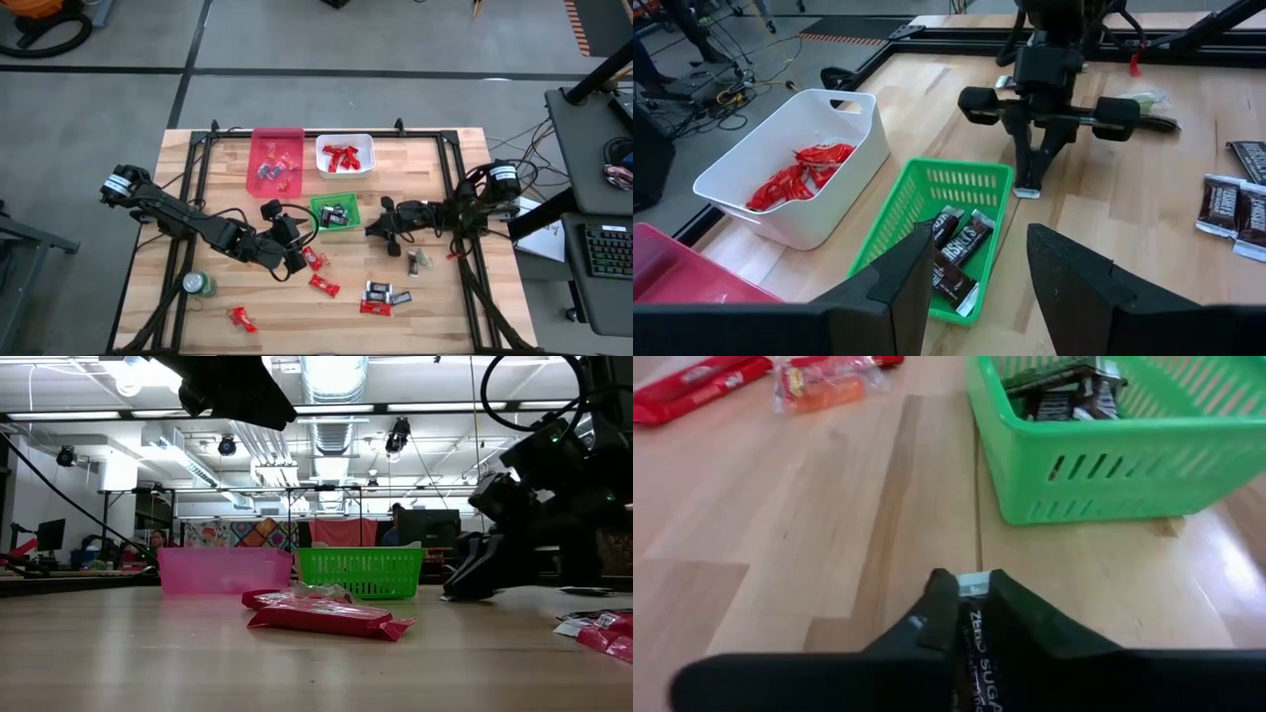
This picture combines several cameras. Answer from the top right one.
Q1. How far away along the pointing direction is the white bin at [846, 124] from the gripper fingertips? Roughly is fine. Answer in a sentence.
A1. The along-axis distance from the fingertips to the white bin at [846, 124] works out to 14 inches.

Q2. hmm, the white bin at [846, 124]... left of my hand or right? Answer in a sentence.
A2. To bring the tool in line with the white bin at [846, 124], nudge it left.

